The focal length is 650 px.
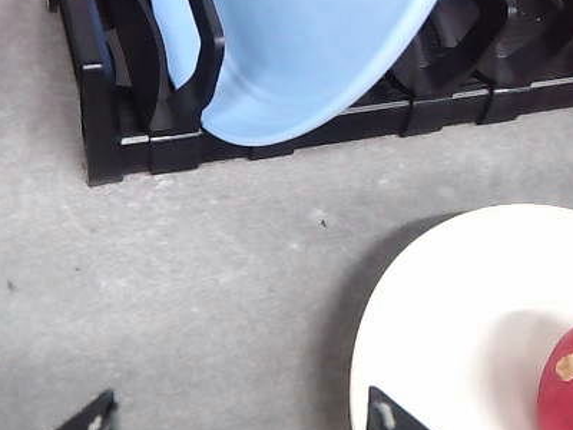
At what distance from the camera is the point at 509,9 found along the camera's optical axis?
0.307 meters

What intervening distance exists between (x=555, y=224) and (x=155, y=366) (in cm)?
20.5

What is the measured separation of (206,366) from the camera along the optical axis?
0.902 ft

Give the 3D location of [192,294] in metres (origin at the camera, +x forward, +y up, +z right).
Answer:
(0.289, -0.036, -0.042)

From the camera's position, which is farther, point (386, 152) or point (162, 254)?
point (386, 152)

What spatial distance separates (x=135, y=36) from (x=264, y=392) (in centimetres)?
18.3

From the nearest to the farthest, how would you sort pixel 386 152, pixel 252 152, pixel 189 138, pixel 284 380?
pixel 284 380, pixel 189 138, pixel 252 152, pixel 386 152

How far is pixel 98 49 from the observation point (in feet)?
0.799

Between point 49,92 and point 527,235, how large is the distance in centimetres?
24.7

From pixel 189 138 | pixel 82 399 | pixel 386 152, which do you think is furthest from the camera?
pixel 386 152

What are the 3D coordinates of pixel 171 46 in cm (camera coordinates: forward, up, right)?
(32.7, 8.4, -5.8)

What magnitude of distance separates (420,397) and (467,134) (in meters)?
0.157

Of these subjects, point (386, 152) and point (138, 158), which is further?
point (386, 152)

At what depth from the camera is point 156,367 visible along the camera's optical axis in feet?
0.884

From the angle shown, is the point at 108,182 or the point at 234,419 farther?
the point at 108,182

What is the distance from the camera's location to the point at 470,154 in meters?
0.367

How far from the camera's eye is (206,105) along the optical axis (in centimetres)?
28.9

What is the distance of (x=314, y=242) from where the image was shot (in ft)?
1.041

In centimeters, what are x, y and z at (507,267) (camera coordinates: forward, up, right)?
(32.6, -2.6, 10.8)

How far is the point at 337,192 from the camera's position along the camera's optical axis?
0.335 metres

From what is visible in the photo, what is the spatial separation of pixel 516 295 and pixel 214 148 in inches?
6.45

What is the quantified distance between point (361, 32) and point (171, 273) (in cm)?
13.1

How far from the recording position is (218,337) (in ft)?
0.926
